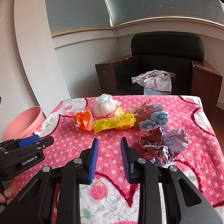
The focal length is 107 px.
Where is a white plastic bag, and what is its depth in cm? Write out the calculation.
Position in the image: (104, 105)
Opposite edges: (95, 98), (112, 113)
Size in pixels = √((112 − 95)² + (113 − 98)²) = 23 px
Real size ≈ 5.8 cm
Distance from the camera = focal length × real size ÷ size in pixels = 107 × 5.8 ÷ 23 = 27.0 cm
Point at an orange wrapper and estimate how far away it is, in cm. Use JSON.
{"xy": [84, 122], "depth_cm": 23.5}
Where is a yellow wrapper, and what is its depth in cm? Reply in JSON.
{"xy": [114, 122], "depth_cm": 22.4}
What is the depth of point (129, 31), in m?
1.082
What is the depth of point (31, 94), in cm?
71.2
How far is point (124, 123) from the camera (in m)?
0.215
